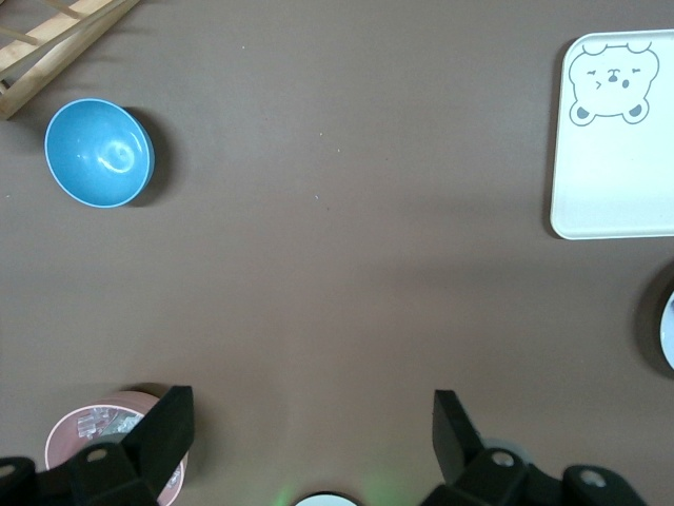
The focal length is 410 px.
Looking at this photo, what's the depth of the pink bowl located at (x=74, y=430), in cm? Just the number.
60.4

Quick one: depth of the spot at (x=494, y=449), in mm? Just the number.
111

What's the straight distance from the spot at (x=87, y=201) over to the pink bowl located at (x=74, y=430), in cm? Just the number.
34.4

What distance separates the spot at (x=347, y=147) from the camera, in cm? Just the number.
55.9

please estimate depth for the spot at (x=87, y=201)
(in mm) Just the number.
540

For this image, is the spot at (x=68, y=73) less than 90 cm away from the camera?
yes

